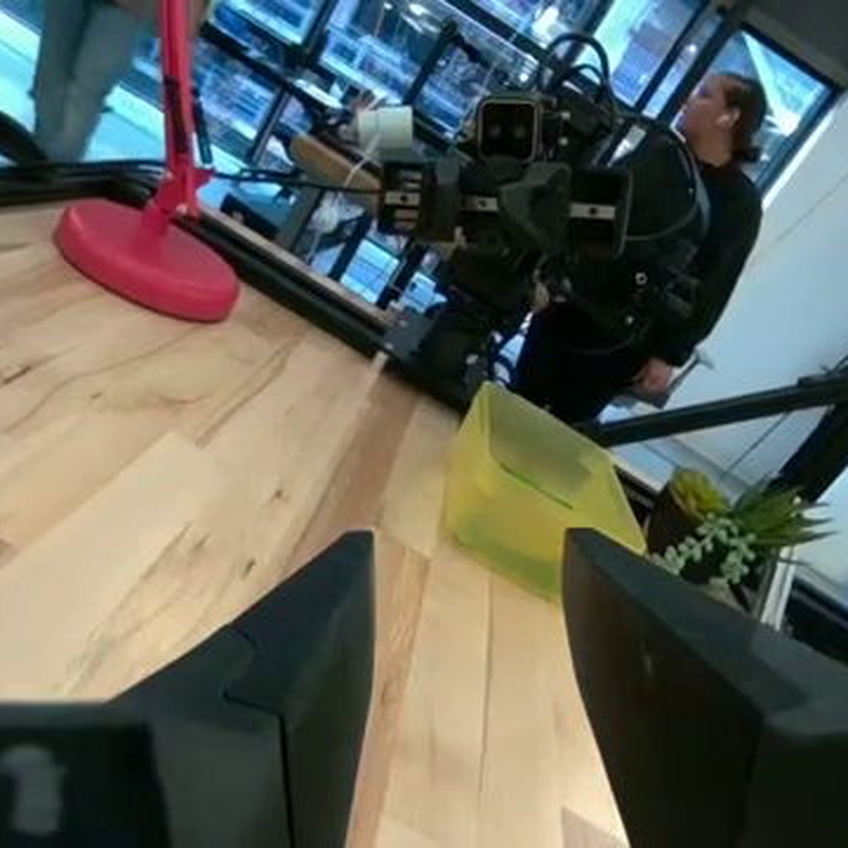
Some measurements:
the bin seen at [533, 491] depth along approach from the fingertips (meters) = 0.352
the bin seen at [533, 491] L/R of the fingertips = right
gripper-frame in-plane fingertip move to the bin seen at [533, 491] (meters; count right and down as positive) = (0.069, 0.148)
